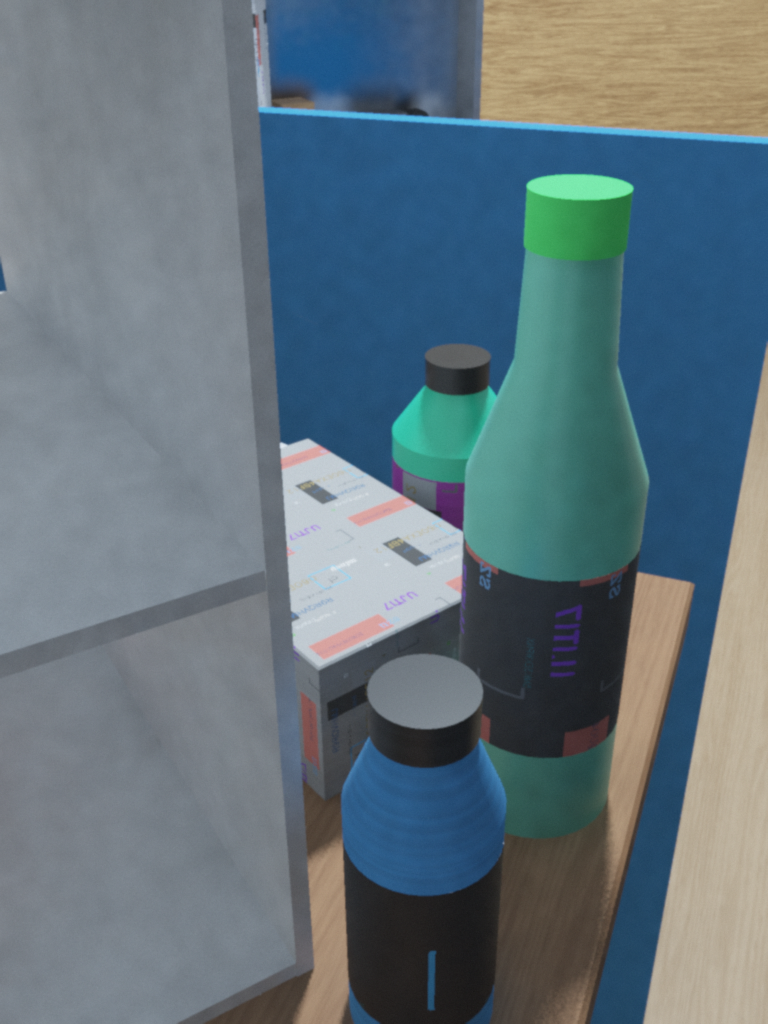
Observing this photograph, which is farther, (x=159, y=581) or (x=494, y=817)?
(x=494, y=817)

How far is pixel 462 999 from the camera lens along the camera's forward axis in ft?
1.008

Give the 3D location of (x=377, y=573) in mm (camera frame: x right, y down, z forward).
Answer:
(-3, 25, 431)

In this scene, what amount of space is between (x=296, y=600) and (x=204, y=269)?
0.628ft

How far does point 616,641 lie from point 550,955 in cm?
10.6

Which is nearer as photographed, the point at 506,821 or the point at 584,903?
the point at 584,903

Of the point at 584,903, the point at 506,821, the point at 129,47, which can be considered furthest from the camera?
the point at 506,821

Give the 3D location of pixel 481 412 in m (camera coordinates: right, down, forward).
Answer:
(0.044, -0.045, 0.481)

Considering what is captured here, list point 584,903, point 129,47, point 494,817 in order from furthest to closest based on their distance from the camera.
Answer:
1. point 584,903
2. point 494,817
3. point 129,47

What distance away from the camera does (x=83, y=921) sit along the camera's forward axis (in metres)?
0.357

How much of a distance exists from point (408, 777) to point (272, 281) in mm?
652

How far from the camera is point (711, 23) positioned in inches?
140.92

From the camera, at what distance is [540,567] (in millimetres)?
336

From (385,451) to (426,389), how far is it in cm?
41.3

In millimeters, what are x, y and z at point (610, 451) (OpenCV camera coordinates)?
(69, -19, 325)

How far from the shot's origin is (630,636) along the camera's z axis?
1.646ft

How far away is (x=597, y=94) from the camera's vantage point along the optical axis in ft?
12.016

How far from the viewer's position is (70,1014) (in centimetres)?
32.8

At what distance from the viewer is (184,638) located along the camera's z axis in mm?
355

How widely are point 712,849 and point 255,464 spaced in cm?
143.3

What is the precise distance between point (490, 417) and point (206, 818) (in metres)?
0.185

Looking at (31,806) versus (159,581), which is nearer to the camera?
(159,581)

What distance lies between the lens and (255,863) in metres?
0.353
